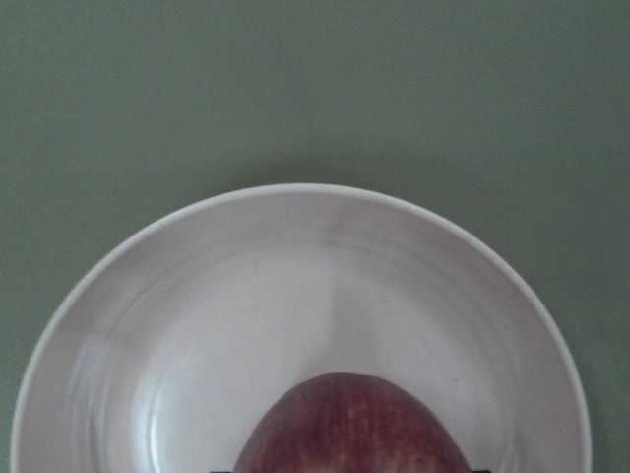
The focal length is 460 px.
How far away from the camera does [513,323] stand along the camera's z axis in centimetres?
15.7

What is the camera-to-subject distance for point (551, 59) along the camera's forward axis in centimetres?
17.0

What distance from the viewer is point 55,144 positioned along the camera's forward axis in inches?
6.95

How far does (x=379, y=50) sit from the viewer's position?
0.171 meters

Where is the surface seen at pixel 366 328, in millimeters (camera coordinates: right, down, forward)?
(19, 34, 172)

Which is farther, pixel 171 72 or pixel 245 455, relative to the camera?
pixel 171 72

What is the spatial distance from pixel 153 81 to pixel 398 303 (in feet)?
0.410

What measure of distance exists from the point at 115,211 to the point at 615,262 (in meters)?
0.194

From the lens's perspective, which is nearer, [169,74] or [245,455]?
[245,455]

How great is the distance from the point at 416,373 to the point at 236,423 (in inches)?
2.82

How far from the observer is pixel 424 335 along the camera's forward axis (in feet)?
0.560

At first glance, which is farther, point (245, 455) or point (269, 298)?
point (269, 298)

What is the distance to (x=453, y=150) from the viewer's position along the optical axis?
173mm

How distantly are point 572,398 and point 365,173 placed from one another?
0.105 m

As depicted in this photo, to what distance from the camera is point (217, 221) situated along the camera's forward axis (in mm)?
155

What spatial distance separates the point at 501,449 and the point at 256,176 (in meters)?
0.138

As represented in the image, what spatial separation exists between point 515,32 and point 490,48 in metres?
0.011

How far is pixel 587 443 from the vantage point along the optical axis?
0.504 ft

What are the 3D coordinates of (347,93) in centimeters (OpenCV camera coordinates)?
(1.2, -5.5, 17.3)

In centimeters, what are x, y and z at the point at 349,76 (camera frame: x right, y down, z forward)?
(1.3, -6.1, 17.2)

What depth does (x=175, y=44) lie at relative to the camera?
0.173 meters
